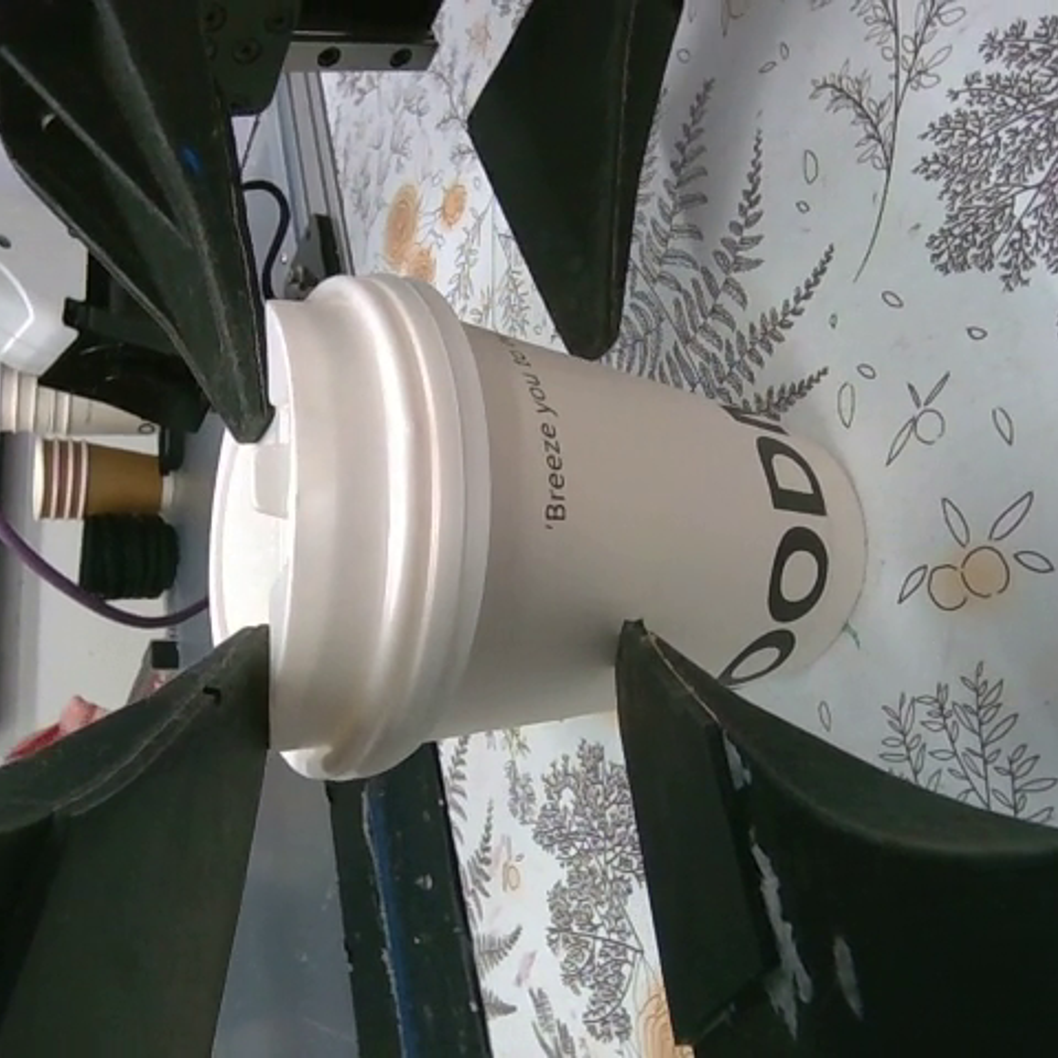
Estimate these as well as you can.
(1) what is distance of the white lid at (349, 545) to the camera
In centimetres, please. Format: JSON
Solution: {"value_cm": 12.3}
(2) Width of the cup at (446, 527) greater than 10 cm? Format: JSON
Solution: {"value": false}
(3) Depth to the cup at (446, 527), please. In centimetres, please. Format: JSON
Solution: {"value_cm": 12.3}
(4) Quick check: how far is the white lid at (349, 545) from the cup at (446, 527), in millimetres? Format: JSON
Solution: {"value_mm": 14}
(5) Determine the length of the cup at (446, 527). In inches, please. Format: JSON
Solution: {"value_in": 4.9}
